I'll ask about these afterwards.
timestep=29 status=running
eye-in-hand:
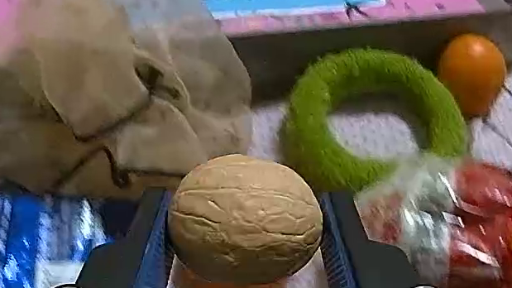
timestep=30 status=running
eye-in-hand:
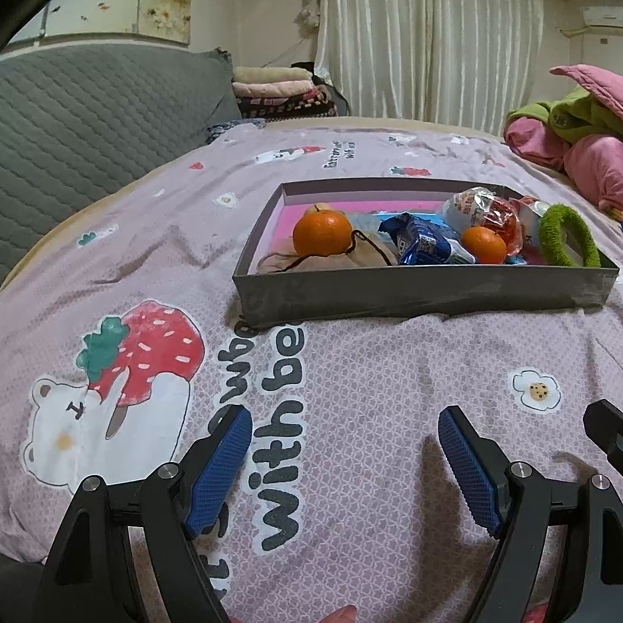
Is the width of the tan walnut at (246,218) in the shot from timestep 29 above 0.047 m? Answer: no
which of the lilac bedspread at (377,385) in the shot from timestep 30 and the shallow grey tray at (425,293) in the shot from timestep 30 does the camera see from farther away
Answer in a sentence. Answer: The shallow grey tray lies farther out.
